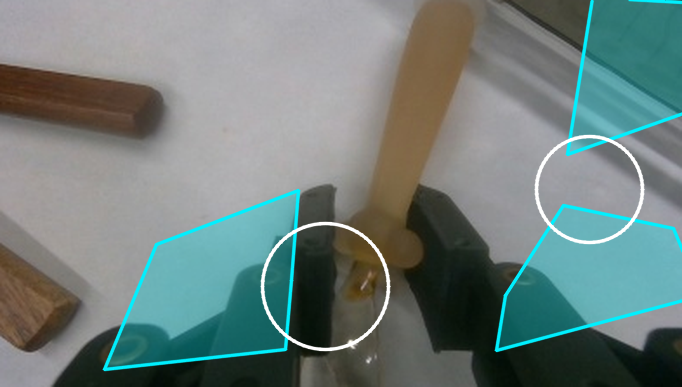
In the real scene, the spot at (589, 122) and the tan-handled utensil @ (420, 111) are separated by 7 centimetres, point to point.
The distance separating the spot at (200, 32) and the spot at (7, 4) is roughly 7 centimetres.
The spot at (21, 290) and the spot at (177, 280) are 4 centimetres apart.
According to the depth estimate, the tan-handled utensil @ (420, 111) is 8 centimetres from the camera.
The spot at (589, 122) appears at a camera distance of 12 centimetres.
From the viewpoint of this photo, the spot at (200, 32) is 12 centimetres away.
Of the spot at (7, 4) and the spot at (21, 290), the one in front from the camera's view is the spot at (21, 290).
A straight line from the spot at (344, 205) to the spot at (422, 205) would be 3 centimetres long.
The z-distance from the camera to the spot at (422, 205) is 8 centimetres.
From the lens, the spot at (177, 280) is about 11 centimetres away.
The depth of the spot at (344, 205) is 11 centimetres.
